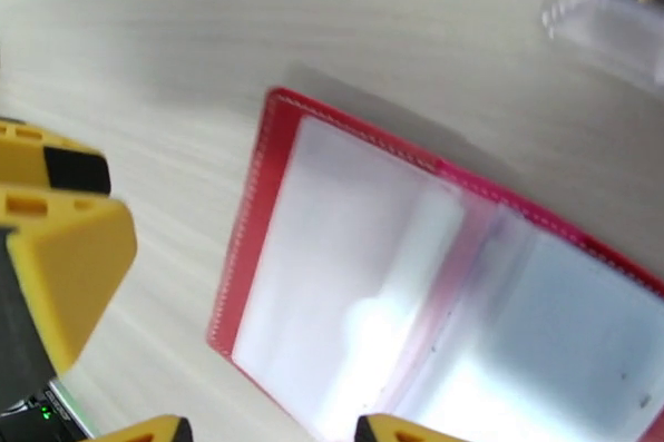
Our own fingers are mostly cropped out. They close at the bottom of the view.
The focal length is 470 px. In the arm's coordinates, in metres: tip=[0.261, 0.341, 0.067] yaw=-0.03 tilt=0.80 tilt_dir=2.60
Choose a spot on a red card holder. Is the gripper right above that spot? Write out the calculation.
Red card holder: pixel (393, 282)
Where the gripper would land: (402, 362)
Offset right in the image ≈ -0.005 m
Offset up in the image ≈ 0.024 m
Image right, in the arm's axes = (cos(yaw), sin(yaw)) = (cos(-0.03), sin(-0.03)) = (1.000, -0.030)
Image up, in the arm's axes = (-sin(yaw), cos(yaw)) = (0.030, 1.000)
Move = offset right × image right + offset up × image up = -0.005 × (1.000, -0.030) + 0.024 × (0.030, 1.000) = (-0.004, 0.024) m
Target = tip + move = (0.261, 0.341) + (-0.004, 0.024) = (0.257, 0.365) m
Length of the move = √((-0.004)² + 0.024²) = 0.024 m
Lined up (within 0.02 m)? 0.024 ≥ 0.02, so no
